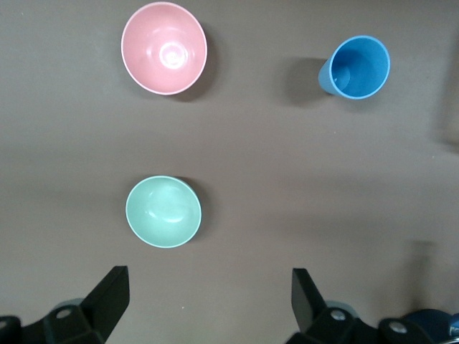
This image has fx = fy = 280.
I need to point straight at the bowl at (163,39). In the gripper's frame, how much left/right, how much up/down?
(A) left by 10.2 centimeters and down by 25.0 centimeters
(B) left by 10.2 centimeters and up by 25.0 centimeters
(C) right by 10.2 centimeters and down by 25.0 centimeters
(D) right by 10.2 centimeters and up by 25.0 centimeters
B
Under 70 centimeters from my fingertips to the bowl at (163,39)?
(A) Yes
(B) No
A
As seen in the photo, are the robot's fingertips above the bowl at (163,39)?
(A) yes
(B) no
B
